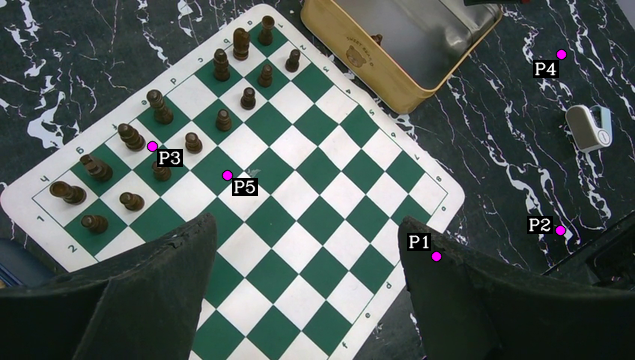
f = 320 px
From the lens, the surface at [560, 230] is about 16 inches away.
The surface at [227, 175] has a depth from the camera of 13 inches.
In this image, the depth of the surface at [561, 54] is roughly 19 inches.
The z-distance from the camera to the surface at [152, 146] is 12 inches.
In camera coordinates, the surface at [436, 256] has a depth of 4 inches.
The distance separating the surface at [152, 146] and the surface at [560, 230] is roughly 19 inches.
